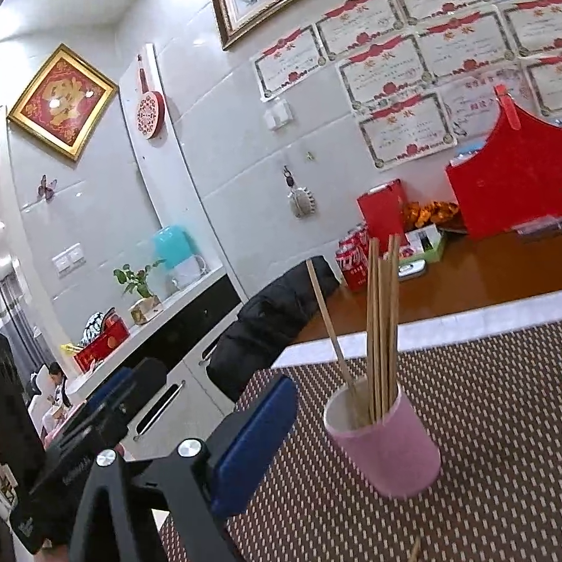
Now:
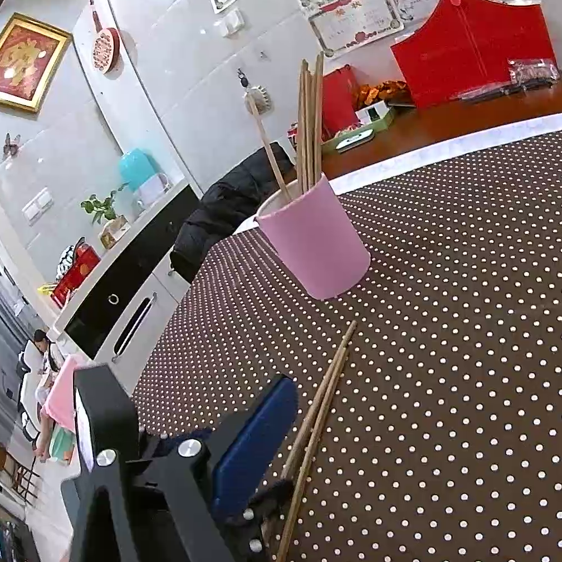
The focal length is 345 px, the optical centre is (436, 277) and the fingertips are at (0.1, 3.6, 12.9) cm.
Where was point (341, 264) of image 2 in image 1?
[411, 470]
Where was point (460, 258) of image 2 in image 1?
[537, 478]
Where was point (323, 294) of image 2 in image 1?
[391, 490]
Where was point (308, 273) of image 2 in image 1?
[376, 471]
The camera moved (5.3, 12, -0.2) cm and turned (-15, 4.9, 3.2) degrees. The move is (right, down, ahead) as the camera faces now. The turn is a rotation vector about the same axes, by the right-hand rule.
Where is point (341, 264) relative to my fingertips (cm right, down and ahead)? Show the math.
In image 1: (411, 470)
Lens distortion: too large to triangulate
Estimated depth ~ 33.0 cm
Right of the camera ~ -9.3 cm
Down from the camera ~ -1.2 cm
Offset = (right, down, depth) - fingertips = (-9.3, -1.2, 33.0) - (0.1, 3.6, 12.9) = (-9.4, -4.8, 20.1) cm
Would the fingertips close on that exact spot? no
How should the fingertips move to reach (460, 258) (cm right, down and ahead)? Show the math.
In image 1: (537, 478)
Lens distortion: too large to triangulate
Estimated depth ~ 31.8 cm
Right of the camera = (x - centre x) * depth / focal length = (460 - 436) * 31.8 / 345 = 2.2 cm
Down from the camera = (y - centre y) * depth / focal length = (258 - 277) * 31.8 / 345 = -1.8 cm
Offset = (right, down, depth) - fingertips = (2.2, -1.8, 31.8) - (0.1, 3.6, 12.9) = (2.1, -5.4, 18.9) cm
Would the fingertips close on that exact spot? no
